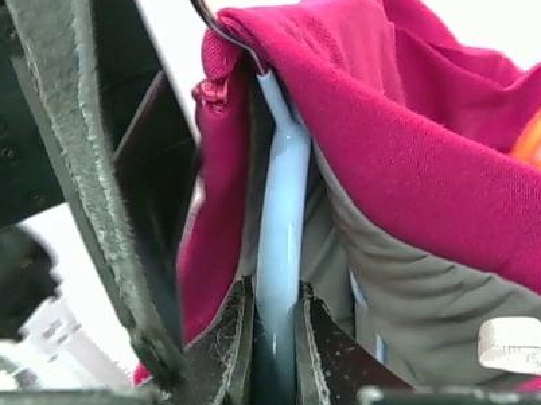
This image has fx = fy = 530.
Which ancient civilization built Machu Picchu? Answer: Machu Picchu was built by the Inca civilization.
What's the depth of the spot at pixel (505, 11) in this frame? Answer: 77.9 centimetres
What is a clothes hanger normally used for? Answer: Hanging up clothes
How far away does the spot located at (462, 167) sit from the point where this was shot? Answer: 13.4 centimetres
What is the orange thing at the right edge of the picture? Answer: A partly visible smooth orange object
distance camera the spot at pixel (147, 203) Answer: 13.4 centimetres
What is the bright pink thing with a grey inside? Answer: It is a piece of fabric, which looks like a garment or a cloth bag.
